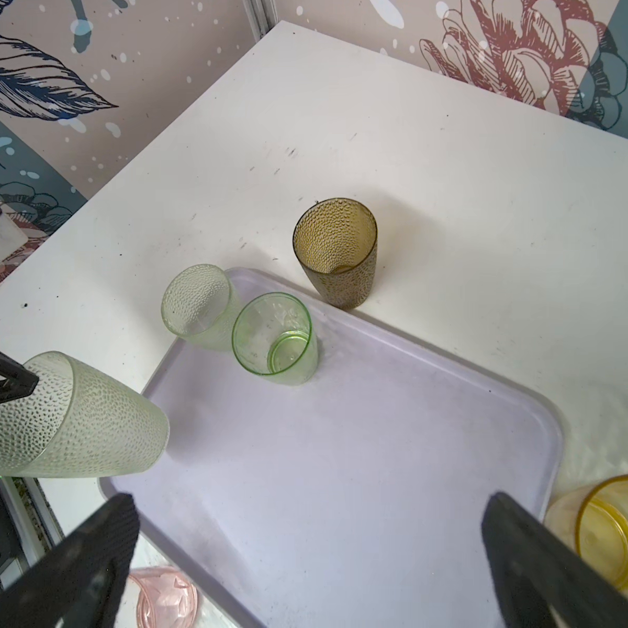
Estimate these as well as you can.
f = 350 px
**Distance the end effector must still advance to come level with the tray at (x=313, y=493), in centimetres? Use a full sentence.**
Along the tool axis, the tray at (x=313, y=493) sits beyond the tool tip by 15.6 centimetres.

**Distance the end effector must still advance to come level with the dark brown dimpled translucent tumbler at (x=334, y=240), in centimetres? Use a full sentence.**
Along the tool axis, the dark brown dimpled translucent tumbler at (x=334, y=240) sits beyond the tool tip by 30.4 centimetres.

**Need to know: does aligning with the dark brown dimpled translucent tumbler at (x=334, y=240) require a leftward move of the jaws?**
No.

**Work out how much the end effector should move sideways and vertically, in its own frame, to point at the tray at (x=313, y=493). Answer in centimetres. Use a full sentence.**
The sideways and vertical offset from the gripper's axis to the tray at (x=313, y=493) is 0.6 centimetres to the right and 20.0 centimetres down.

